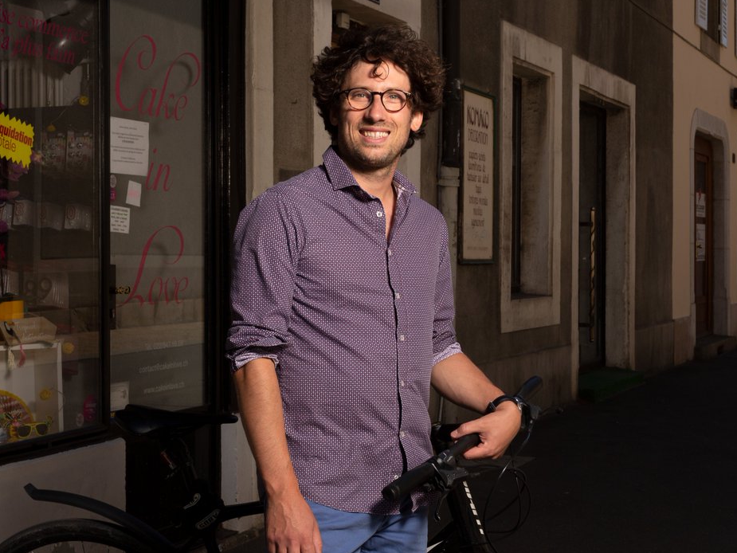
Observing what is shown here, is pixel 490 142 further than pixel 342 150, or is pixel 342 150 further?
pixel 490 142

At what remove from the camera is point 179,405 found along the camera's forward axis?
5555mm

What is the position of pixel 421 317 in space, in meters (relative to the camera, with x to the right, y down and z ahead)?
(0.11, 0.09, 2.43)

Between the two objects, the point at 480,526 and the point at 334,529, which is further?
the point at 480,526

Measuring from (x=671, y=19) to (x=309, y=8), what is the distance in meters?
9.01

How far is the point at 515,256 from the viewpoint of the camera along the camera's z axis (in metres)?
10.3

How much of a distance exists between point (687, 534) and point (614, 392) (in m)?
5.35

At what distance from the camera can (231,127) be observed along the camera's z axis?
566 cm

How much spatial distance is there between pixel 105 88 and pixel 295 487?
11.0ft

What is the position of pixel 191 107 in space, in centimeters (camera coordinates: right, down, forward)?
(-88, -84, 563)

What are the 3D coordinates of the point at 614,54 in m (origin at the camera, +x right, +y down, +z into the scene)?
(2.57, -2.32, 11.95)

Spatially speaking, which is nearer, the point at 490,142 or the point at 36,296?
the point at 36,296

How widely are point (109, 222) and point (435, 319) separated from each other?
280 cm

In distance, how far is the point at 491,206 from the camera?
896 cm

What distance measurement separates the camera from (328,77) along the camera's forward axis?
238 centimetres

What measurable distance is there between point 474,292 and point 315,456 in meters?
6.46

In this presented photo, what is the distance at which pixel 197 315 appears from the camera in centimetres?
566

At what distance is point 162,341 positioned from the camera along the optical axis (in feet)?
18.0

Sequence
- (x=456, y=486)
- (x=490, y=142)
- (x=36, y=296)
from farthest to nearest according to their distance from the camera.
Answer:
(x=490, y=142), (x=36, y=296), (x=456, y=486)

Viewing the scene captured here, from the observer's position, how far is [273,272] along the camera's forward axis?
2.19m

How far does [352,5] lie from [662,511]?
3431 mm

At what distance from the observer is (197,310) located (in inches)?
223

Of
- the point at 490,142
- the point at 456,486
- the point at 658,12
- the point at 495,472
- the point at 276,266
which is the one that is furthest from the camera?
the point at 658,12
